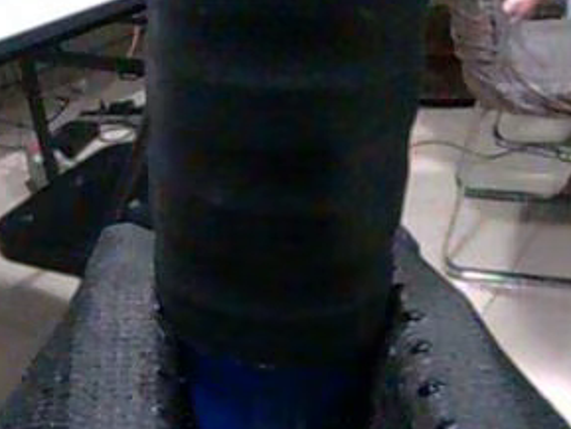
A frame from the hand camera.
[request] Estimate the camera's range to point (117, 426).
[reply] I'd estimate 6.0 cm.
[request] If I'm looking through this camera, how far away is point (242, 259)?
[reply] Maybe 6.5 cm.
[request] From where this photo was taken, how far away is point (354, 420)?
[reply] About 7.7 cm from the camera.
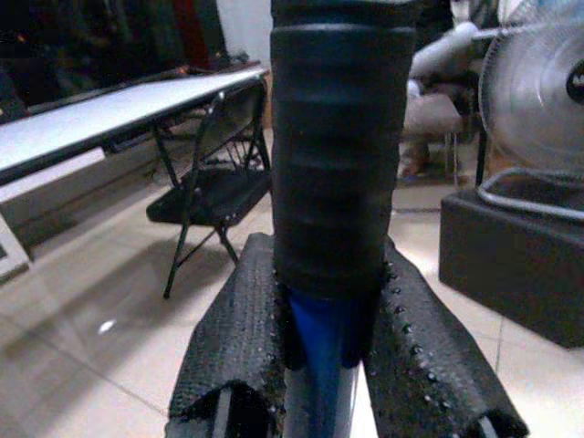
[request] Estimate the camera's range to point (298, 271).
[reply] I'd estimate 6.8 cm.
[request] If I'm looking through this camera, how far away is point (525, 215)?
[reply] Maybe 87.1 cm.
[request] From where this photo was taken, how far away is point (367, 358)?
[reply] About 7.6 cm from the camera.
